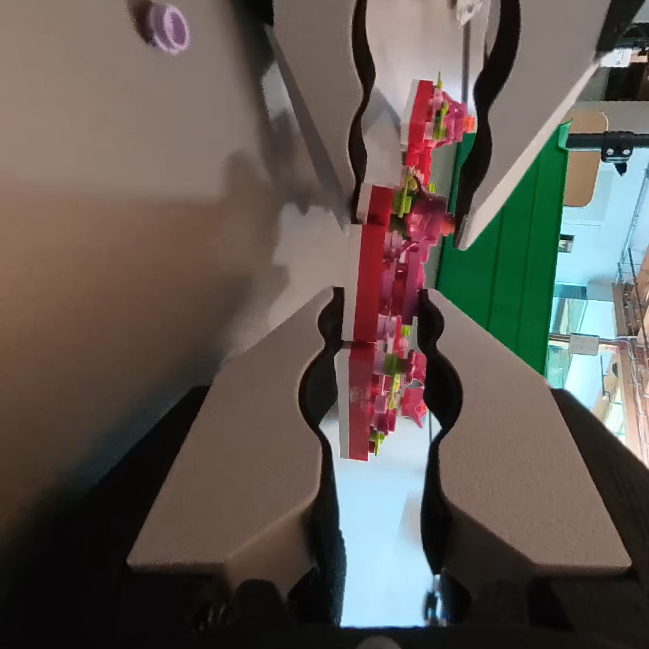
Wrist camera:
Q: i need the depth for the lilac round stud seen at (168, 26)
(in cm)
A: Approx. 9.1 cm
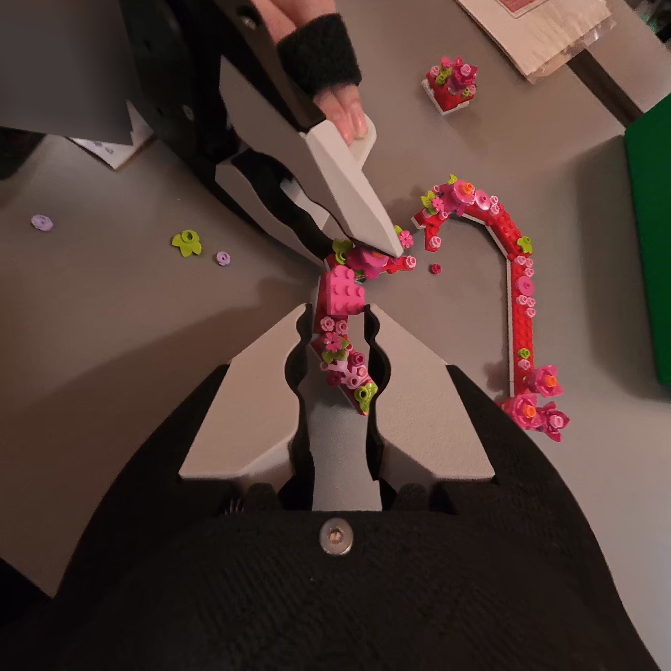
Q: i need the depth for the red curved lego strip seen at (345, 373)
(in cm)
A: Approx. 14.7 cm
